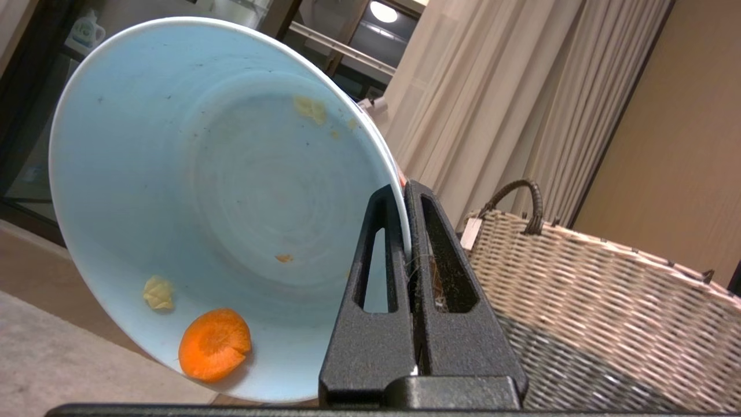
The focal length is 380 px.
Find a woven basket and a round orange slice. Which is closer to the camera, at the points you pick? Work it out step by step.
Woven basket: at (596, 302), depth ≈ 45.7 cm
Round orange slice: at (214, 344), depth ≈ 16.1 cm
Depths: 16.1 < 45.7
Closer: round orange slice
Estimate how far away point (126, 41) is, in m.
0.12
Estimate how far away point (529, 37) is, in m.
1.41
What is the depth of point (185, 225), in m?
0.18
